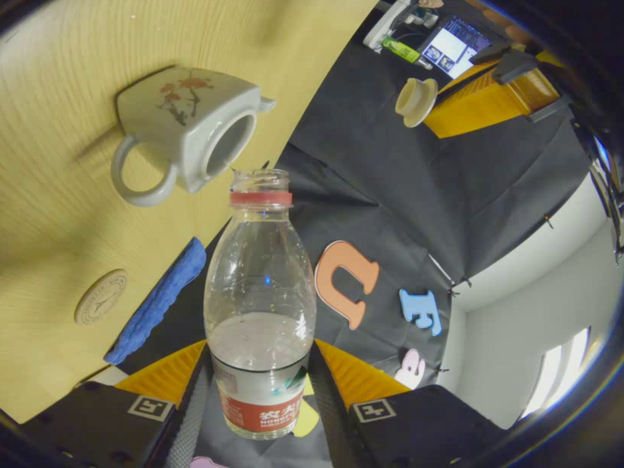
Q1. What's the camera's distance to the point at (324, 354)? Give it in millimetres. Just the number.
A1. 124

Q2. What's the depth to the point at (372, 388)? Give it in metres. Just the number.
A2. 0.089

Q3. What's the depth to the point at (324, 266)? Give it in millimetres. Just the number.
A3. 910

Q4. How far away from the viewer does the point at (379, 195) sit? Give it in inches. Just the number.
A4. 46.6

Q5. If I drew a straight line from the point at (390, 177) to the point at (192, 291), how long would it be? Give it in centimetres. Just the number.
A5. 95.3

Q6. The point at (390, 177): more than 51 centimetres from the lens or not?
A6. yes

